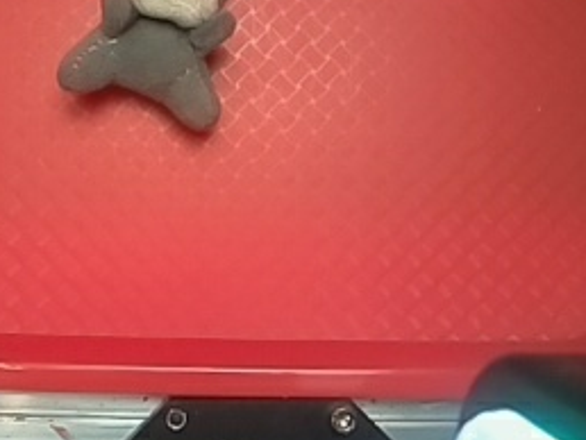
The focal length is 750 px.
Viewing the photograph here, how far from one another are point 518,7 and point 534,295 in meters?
0.115

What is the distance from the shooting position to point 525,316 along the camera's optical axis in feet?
1.026

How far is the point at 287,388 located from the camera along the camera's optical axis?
281 mm

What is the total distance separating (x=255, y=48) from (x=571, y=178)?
0.135m

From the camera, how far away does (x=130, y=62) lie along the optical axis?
0.848 ft

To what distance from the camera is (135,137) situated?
0.286 m

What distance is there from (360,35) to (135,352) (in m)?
0.151

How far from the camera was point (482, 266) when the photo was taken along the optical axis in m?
0.310

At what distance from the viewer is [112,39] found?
0.256 m

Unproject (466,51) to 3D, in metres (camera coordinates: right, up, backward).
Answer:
(0.069, 0.067, -0.308)

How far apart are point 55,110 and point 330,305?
13.1 centimetres

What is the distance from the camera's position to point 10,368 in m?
0.265

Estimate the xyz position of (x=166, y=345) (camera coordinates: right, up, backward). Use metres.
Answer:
(-0.047, -0.048, -0.285)

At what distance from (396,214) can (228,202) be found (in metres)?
0.065

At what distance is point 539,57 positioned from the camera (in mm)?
314

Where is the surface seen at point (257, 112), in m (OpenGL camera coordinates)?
(-0.013, 0.042, -0.295)

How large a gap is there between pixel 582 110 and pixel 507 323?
90 mm

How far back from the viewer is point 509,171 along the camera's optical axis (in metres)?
0.312
